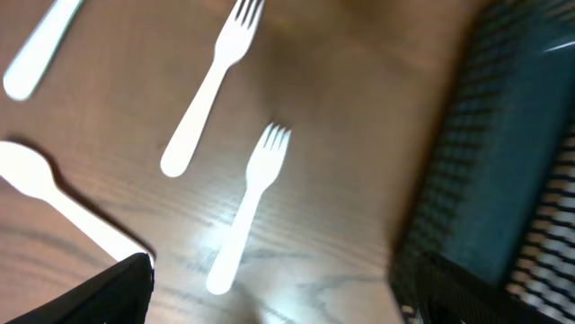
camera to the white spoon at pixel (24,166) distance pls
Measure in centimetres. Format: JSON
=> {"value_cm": 24.9}
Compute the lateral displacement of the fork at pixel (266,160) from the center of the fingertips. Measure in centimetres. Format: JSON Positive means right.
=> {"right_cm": -2.0}
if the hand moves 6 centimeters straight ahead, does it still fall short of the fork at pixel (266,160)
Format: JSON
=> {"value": true}
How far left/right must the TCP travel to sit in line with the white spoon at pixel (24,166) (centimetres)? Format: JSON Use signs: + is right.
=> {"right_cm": -22.8}
